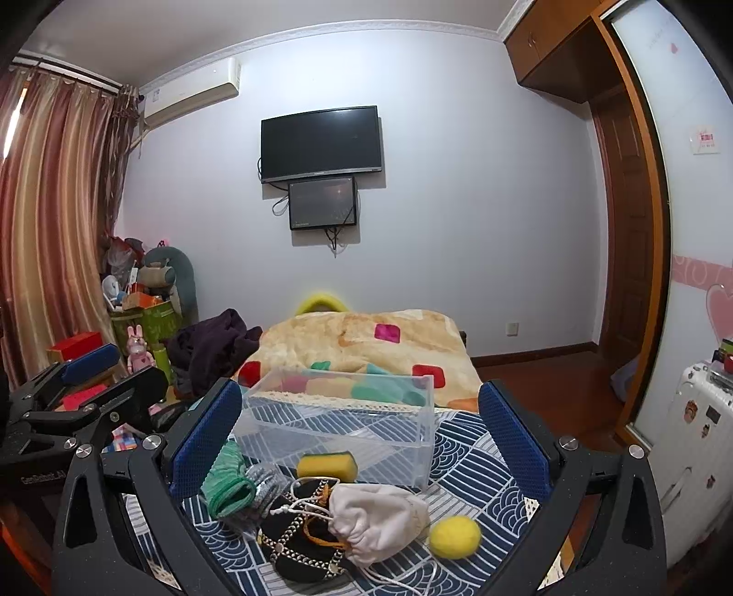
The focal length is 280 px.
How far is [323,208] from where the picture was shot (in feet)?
5.056

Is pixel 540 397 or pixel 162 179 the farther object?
pixel 162 179

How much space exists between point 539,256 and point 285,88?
6.669 ft

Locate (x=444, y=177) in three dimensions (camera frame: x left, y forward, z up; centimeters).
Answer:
(-51.3, 153.1, 76.7)

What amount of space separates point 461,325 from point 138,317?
2024mm

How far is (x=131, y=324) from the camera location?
4.388 feet

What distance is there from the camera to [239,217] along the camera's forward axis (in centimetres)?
163.7

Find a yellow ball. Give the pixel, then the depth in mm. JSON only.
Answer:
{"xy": [454, 537], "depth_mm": 173}

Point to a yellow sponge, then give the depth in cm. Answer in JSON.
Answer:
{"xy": [325, 466], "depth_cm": 26.3}

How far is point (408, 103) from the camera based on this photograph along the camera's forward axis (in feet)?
4.670

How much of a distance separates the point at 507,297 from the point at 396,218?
89.2cm

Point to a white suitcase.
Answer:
[696,449]

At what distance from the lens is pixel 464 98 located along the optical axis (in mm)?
1385

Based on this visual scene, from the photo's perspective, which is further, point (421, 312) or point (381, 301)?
point (381, 301)

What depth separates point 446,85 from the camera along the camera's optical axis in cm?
136.9

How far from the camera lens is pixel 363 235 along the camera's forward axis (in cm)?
163.9

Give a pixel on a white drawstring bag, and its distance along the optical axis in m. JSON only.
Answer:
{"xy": [375, 523], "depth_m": 0.179}

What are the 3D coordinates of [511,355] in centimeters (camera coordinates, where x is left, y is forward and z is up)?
(-107.3, 176.8, -35.2)

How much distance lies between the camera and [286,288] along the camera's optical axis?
1733 millimetres

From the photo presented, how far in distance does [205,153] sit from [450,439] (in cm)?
206.8

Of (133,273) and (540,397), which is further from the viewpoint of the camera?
(133,273)

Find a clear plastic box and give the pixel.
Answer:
[339, 422]
